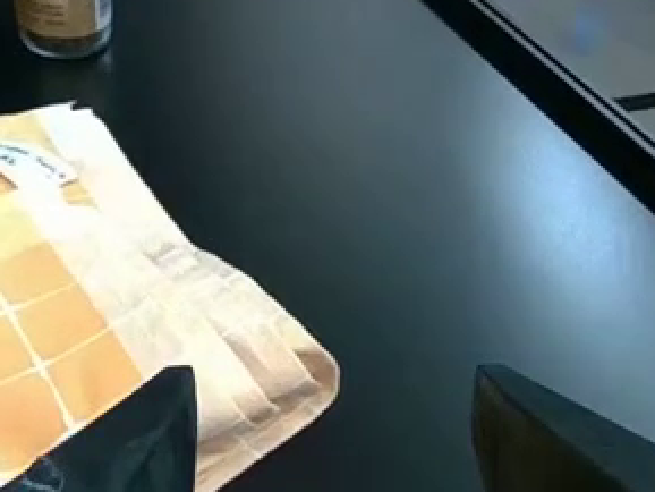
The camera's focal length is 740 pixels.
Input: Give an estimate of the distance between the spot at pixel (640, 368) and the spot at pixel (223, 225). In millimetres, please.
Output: Roughly 217 millimetres.
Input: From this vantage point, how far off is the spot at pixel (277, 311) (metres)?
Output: About 0.299 metres.
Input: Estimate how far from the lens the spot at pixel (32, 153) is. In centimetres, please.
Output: Estimated at 37.8 centimetres.
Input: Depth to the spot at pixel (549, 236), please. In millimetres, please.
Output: Somewhere near 425 millimetres.
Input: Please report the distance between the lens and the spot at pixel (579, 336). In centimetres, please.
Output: 37.5 centimetres.
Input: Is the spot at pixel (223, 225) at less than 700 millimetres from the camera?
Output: Yes.
